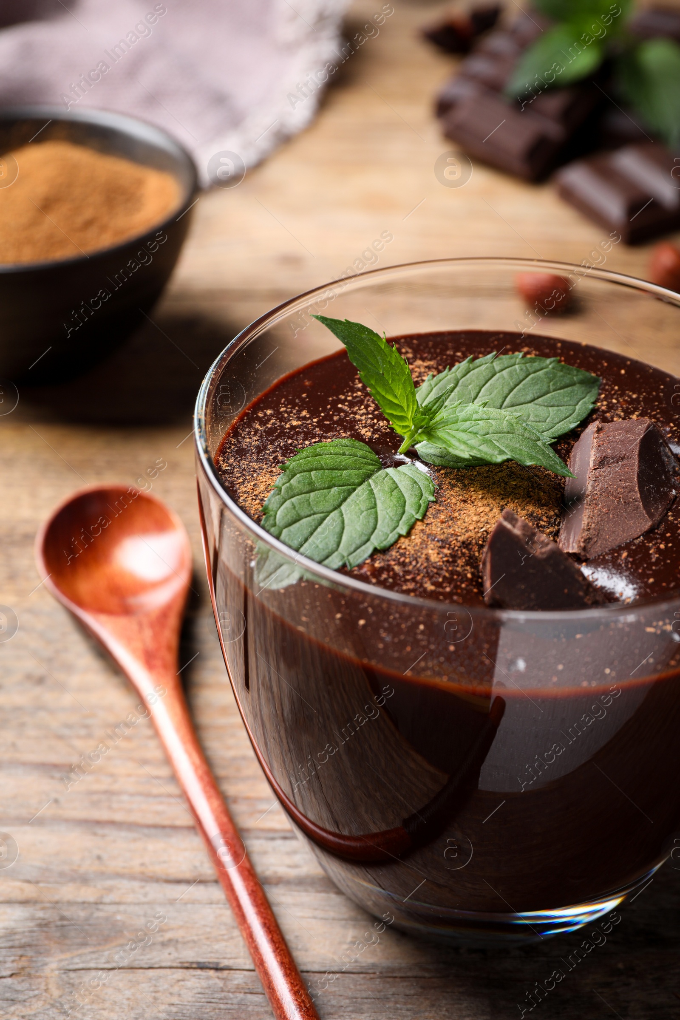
The span of the glass base seen at (478, 920) along its longest direction is 5.1 cm.
In the depth comparison of the broken chocolate piece seen at (531, 570) and the chocolate bar piece seen at (518, 118), the closer one is the broken chocolate piece.
